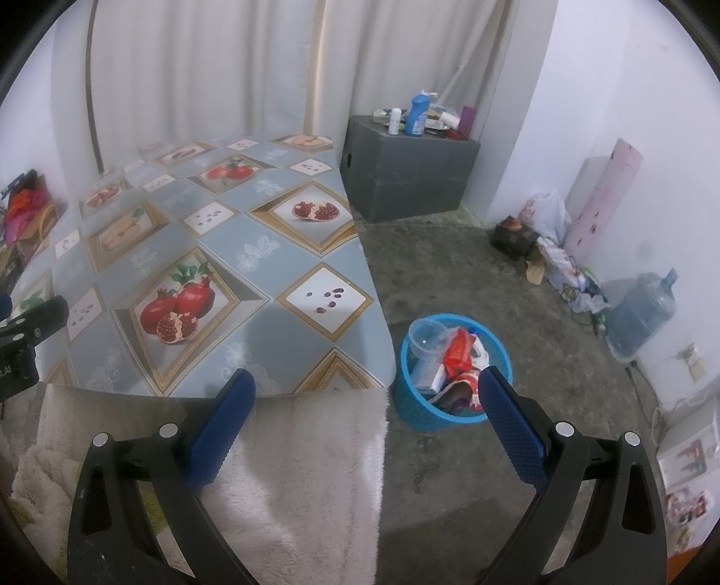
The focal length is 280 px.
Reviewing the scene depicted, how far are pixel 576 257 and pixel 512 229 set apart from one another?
1.393 feet

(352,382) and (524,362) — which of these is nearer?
(352,382)

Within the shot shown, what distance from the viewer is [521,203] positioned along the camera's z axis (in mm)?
1241

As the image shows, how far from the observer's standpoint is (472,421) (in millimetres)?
460

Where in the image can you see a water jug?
[643, 310]

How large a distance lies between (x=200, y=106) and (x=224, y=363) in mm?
1267

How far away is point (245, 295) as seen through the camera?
0.218 metres

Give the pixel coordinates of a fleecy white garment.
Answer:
[296,450]

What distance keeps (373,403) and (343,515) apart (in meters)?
0.082

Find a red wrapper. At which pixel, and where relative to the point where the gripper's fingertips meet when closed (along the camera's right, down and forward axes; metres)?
(457, 351), offset (0.173, 0.077, 0.383)

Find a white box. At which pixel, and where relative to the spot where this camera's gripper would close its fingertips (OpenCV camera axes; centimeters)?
(438, 378), offset (13.3, 12.5, 36.8)

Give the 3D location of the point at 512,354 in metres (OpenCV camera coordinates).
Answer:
(0.464, 0.197, 0.785)

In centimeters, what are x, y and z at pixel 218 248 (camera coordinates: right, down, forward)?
(-15.4, -4.7, 25.1)

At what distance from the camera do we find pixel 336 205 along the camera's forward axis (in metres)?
0.336

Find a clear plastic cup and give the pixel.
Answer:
(428, 338)

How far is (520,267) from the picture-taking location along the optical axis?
3.663 feet

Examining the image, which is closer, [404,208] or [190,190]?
[190,190]

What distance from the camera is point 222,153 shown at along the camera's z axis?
419mm

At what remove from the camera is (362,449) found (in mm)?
161

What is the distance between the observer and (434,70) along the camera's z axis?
0.992 metres

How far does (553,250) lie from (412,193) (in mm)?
721

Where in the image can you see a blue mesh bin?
[420, 407]

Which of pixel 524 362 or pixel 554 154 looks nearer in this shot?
pixel 524 362
